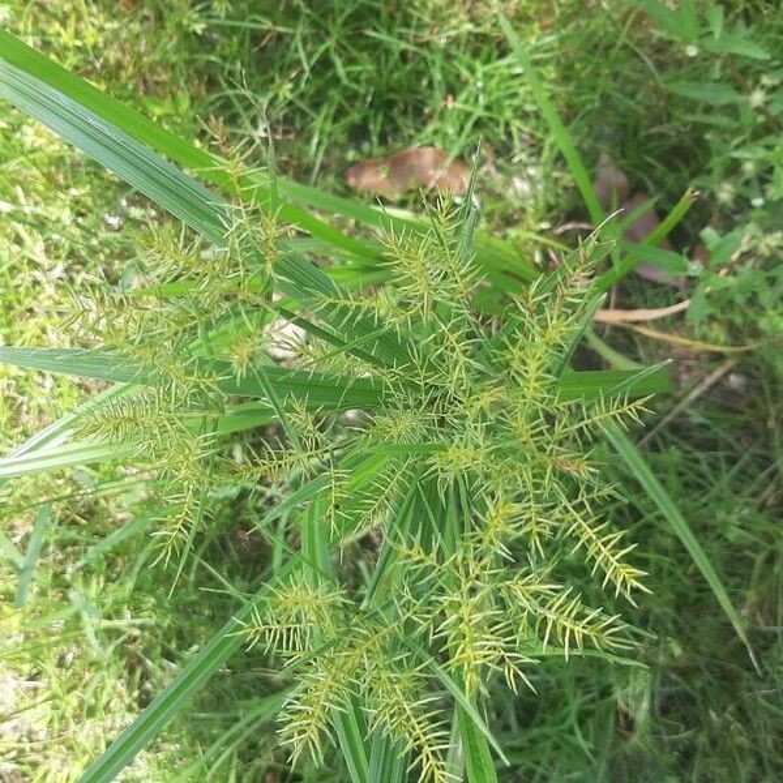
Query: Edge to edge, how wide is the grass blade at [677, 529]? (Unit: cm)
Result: 0.6 centimetres.
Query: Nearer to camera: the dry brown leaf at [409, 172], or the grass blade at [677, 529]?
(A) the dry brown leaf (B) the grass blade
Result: B
